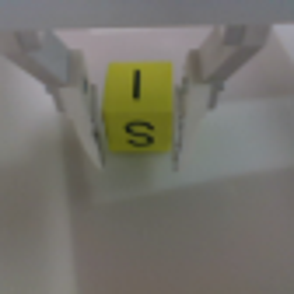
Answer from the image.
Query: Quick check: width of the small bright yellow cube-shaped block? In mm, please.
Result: 31 millimetres.
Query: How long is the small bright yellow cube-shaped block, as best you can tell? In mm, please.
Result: 44 millimetres.
